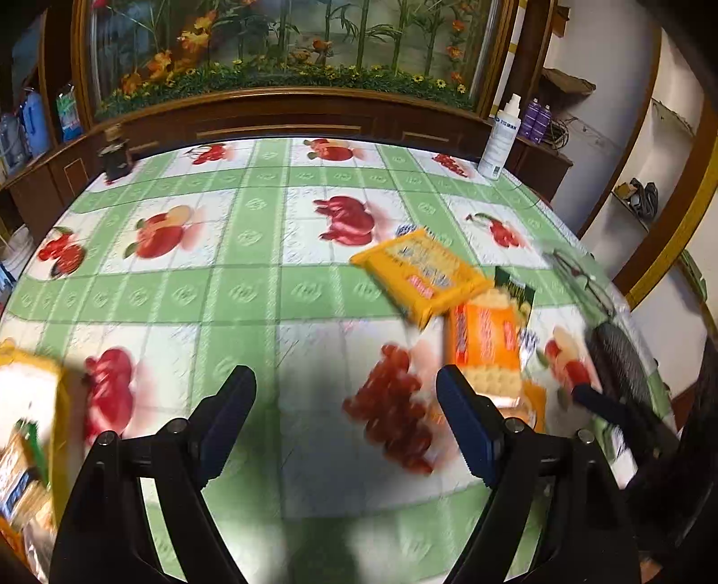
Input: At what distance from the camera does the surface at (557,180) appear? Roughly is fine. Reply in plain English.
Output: Looking through the camera, the surface at (557,180) is about 1.08m away.
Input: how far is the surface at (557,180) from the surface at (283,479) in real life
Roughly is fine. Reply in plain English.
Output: Between the surface at (283,479) and the surface at (557,180), the distance is 1.68m.
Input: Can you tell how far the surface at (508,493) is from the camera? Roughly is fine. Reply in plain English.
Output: Relative to the camera, the surface at (508,493) sits at a depth of 0.04m.
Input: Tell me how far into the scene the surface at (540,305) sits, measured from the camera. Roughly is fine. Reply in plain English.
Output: The surface at (540,305) is at a depth of 0.24m.
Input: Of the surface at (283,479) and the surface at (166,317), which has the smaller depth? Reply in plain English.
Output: In this photo, of the surface at (283,479) and the surface at (166,317), the one closer to the camera is the surface at (283,479).
